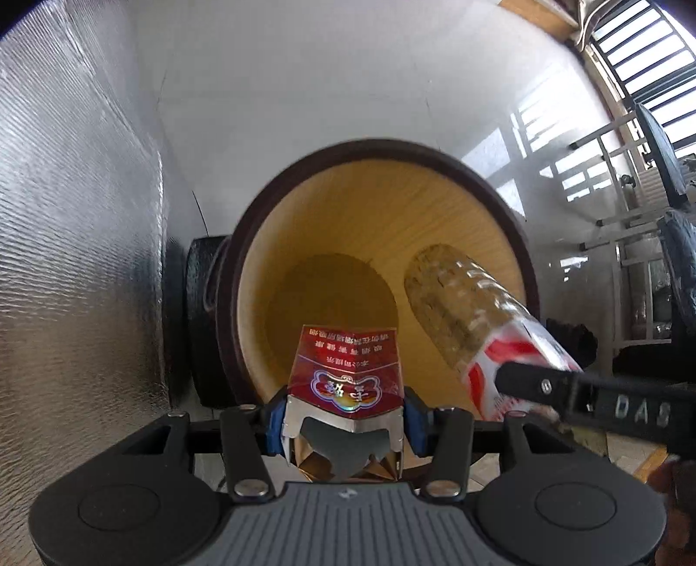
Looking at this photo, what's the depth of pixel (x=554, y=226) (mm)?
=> about 941 mm
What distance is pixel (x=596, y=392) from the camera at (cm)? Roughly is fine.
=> about 9 cm
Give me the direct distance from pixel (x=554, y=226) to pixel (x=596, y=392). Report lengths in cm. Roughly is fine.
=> about 112 cm
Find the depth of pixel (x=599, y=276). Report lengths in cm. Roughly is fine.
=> about 101 cm
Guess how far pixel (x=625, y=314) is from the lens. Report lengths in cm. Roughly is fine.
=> about 98 cm
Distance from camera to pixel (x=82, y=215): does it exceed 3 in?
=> yes
